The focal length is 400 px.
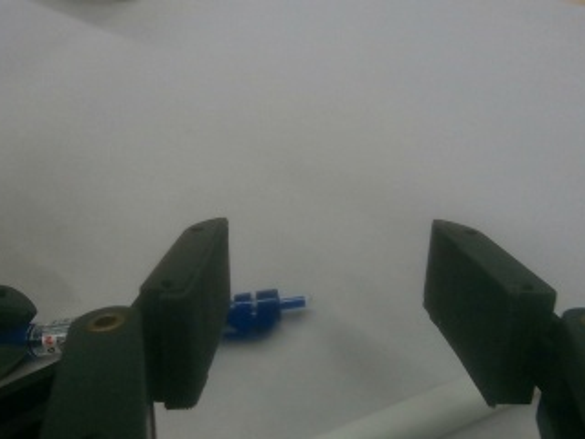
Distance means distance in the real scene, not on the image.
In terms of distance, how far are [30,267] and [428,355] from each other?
160 mm

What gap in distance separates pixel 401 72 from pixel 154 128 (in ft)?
0.474

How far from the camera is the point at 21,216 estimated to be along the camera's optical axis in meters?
0.178

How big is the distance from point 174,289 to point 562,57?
273mm

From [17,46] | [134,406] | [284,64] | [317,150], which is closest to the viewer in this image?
[134,406]

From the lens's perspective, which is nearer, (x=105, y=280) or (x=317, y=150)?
(x=105, y=280)

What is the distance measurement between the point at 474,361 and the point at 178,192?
14.4 centimetres

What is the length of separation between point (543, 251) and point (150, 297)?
0.157 meters

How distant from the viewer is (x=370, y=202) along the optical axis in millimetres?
178

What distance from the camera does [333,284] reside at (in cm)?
15.5

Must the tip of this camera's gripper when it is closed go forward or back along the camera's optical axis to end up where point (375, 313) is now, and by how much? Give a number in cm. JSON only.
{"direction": "forward", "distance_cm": 3.5}

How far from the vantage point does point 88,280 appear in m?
0.159

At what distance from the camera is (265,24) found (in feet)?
0.878

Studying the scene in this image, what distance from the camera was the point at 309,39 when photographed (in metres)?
0.256

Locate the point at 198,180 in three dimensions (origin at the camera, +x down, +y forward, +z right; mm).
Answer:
(-19, 188, -44)

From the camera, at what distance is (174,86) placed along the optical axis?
23.1cm

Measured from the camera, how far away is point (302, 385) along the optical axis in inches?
5.25

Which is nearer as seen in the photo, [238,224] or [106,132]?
[238,224]

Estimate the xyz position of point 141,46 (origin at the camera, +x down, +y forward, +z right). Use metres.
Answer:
(-0.112, 0.256, -0.097)

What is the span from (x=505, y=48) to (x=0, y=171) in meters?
0.292

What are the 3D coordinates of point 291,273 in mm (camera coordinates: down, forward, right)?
(21, 158, 0)

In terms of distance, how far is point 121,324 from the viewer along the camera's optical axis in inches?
2.47

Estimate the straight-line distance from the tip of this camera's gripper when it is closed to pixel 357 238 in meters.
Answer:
0.058

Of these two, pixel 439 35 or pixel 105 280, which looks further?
pixel 439 35

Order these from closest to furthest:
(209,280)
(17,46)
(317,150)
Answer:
(209,280) < (317,150) < (17,46)

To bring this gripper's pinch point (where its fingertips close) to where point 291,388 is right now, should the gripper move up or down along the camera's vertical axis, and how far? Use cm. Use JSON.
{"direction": "down", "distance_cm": 5.0}

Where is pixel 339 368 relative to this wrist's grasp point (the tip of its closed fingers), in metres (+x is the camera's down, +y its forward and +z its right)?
(0.045, 0.024, 0.007)
